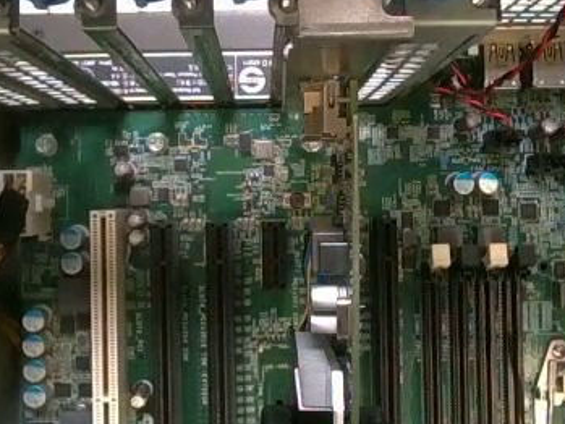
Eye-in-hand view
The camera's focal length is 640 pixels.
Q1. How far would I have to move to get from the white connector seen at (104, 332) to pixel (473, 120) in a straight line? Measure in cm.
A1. 15.5 centimetres

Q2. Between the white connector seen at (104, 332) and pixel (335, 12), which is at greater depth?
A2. The white connector seen at (104, 332)

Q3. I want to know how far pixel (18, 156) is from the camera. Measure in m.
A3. 0.239 metres

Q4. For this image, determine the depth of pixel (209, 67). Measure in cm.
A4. 17.6 centimetres

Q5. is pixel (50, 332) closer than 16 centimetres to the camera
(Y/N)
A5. N

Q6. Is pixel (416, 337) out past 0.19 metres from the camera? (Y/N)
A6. Y

